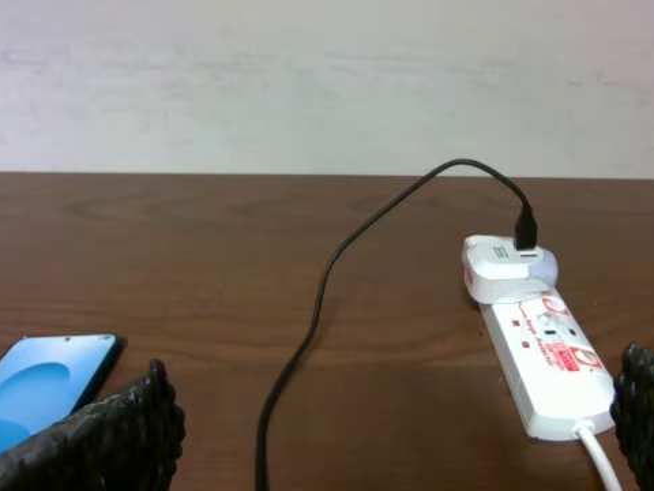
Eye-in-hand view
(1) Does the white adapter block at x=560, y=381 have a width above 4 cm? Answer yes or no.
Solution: yes
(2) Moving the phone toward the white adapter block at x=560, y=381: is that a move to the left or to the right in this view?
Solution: right
